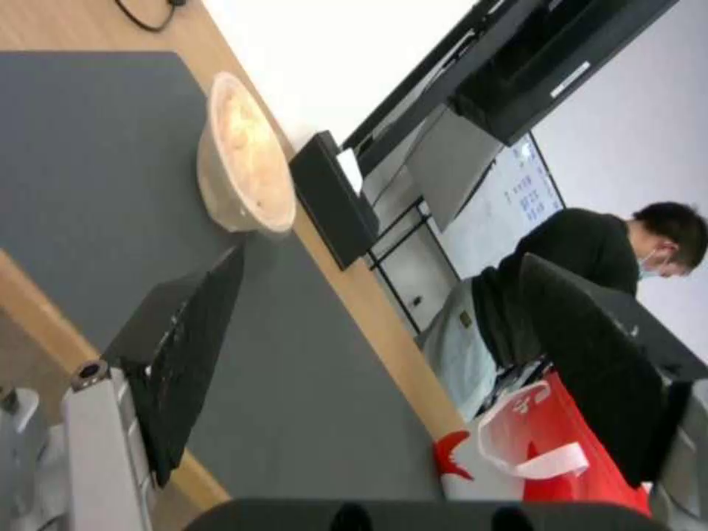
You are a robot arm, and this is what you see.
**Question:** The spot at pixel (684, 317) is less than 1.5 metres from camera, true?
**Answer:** Nope.

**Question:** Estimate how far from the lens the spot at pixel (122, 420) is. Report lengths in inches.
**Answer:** 2.7 inches.

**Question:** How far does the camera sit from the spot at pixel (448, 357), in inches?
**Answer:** 56.6 inches.

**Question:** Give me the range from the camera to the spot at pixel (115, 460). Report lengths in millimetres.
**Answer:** 62 millimetres.

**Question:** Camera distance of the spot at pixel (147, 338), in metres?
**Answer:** 0.082 metres.

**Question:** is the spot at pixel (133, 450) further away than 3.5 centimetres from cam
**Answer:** Yep.

